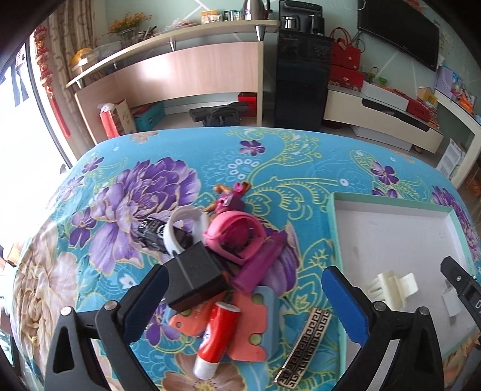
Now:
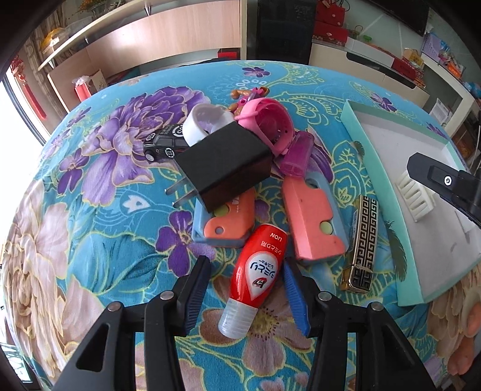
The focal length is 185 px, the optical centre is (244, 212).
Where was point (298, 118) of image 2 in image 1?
[279, 212]
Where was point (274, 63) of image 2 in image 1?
[274, 134]
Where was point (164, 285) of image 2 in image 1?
[141, 348]
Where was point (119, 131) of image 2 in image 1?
[122, 202]
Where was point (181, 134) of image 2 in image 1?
[162, 237]
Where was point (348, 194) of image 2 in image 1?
[307, 301]
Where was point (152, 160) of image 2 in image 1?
[144, 245]
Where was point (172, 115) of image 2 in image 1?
[166, 197]
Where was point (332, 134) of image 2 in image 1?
[310, 231]
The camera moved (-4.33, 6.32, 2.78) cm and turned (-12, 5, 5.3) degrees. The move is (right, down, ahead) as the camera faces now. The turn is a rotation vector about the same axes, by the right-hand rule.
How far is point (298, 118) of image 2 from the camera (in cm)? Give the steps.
In image 1: (279, 212)
Lens distortion: too large to triangulate
Depth by eye: about 19.4 cm
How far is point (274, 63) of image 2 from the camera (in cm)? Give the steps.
In image 1: (274, 134)
Lens distortion: too large to triangulate
Depth by eye: about 25.5 cm
